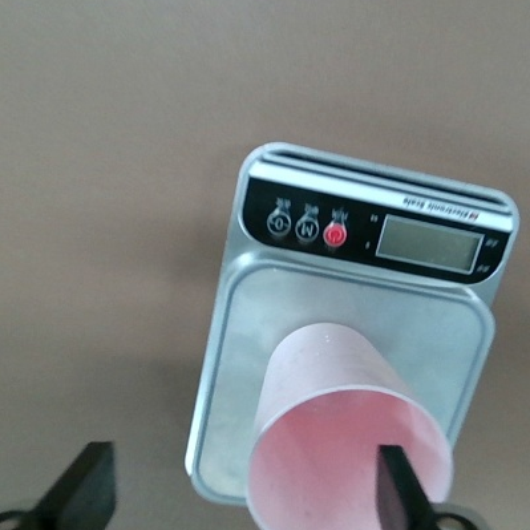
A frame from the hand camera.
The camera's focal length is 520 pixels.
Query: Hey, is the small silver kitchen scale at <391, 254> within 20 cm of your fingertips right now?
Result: yes
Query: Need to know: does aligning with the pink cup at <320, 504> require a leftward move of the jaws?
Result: no
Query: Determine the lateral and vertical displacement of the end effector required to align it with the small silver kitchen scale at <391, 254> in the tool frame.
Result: 6.9 cm right, then 6.0 cm up
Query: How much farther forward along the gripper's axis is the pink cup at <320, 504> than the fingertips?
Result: 4.1 cm
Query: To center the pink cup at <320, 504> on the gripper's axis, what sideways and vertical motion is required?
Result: 2.7 cm right, then 3.8 cm down
